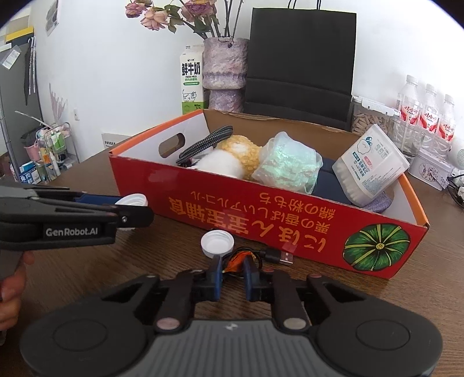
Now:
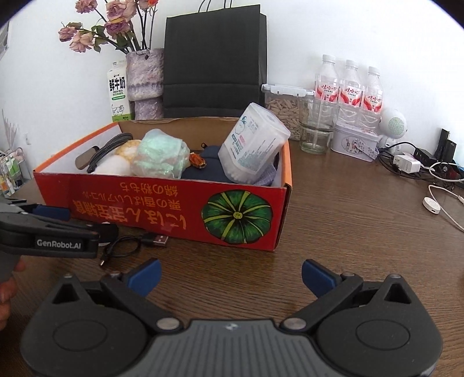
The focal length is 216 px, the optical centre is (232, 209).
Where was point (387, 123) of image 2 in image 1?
[456, 153]
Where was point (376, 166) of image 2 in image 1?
[443, 195]
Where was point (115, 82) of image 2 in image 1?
[189, 66]
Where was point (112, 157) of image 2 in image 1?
[218, 152]
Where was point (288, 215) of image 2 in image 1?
hidden
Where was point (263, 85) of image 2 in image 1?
[353, 97]
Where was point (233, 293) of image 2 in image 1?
hidden
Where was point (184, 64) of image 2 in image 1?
[271, 60]
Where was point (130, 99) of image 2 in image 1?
[206, 86]
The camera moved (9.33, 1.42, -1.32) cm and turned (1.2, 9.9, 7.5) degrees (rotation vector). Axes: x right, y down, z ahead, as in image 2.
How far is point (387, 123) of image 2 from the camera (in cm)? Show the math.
Same point in image 1: (456, 153)
Lens distortion: too large to triangulate
Depth by eye ≈ 40.8 cm
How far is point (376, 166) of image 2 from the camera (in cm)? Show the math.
Same point in image 1: (443, 195)
Lens distortion: too large to triangulate
Depth by eye ≈ 38.8 cm
